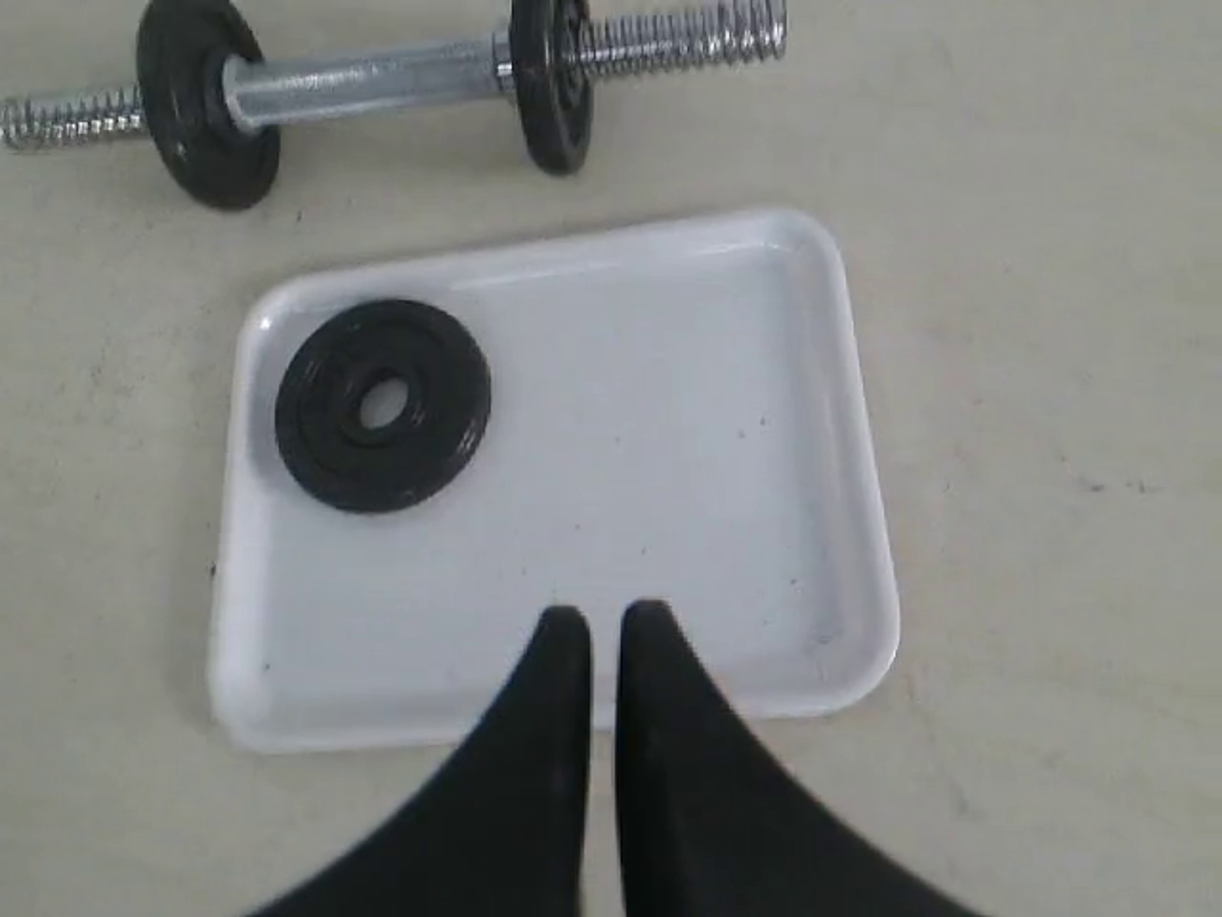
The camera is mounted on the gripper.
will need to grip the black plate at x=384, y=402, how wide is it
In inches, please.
3.7 inches
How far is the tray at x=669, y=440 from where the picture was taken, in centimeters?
38.1 centimeters
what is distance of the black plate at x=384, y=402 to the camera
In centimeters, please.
40.7 centimeters
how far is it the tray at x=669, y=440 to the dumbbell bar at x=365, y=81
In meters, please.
0.203 meters
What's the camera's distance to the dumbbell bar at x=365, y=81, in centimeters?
40.8 centimeters
